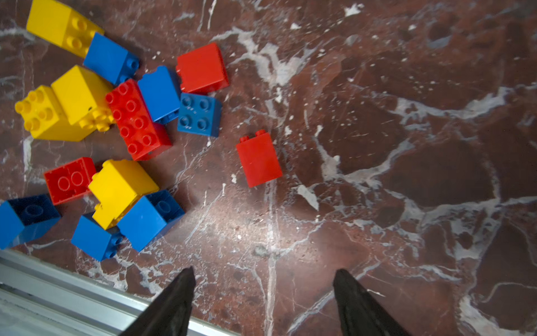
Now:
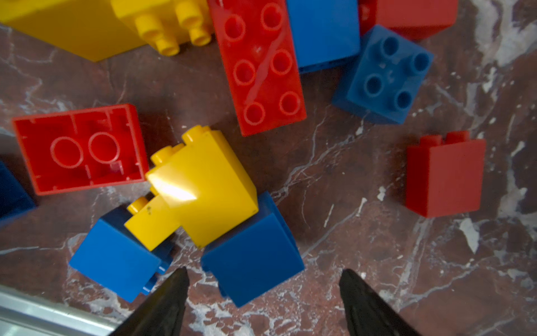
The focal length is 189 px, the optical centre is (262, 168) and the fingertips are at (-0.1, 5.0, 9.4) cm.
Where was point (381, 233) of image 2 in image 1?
[242, 204]
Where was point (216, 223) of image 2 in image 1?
[119, 205]
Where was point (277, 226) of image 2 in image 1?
[147, 202]
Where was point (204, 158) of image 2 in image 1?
[109, 173]
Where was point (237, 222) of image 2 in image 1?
[128, 203]
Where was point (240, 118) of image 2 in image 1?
[128, 152]
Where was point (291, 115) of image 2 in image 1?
[148, 145]
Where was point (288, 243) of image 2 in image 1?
[155, 210]
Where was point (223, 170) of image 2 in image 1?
[117, 178]
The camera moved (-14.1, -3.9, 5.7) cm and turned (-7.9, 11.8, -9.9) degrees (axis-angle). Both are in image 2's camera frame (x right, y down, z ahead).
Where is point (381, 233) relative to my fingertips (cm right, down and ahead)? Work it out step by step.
In image 1: (242, 204)
Lens distortion: small
Without the rotation = (242, 204) rotated by (7.9, -11.8, 9.9) degrees = (198, 171)
Shift in x = 198 - 381 = -183 px
Pixels from centre = 198 - 262 = -64 px
Depth = (focal length * move right - pixels from centre * move ahead) / shift = (189 * (-14.1) - (-64) * 5.7) / (-183) = (-2664.9 - (-364.8)) / (-183) = -2300.1 / (-183) = 12.6 cm
Right of the camera ~ 8.0 cm
Down from the camera ~ 4.0 cm
Offset = (right, down, depth) - fingertips = (8.0, 4.0, 12.6) - (-0.1, 5.0, 9.4) = (8.1, -1.0, 3.2) cm
Is that point where the fingertips would close? no
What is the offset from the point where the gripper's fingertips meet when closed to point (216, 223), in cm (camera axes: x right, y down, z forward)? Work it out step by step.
In image 1: (119, 205)
Lens distortion: small
Without the rotation = (119, 205) rotated by (7.9, -11.8, 9.9) degrees = (44, 150)
Shift in x = 44 - 216 = -172 px
Pixels from centre = 44 - 262 = -218 px
Depth = (focal length * move right - pixels from centre * move ahead) / shift = (189 * (-14.1) - (-218) * 5.7) / (-172) = (-2664.9 - (-1242.6)) / (-172) = -1422.3 / (-172) = 8.3 cm
Right of the camera ~ -2.0 cm
Down from the camera ~ 2.2 cm
Offset = (right, down, depth) - fingertips = (-2.0, 2.2, 8.3) - (-0.1, 5.0, 9.4) = (-1.9, -2.8, -1.1) cm
Is that point where the fingertips would close? no
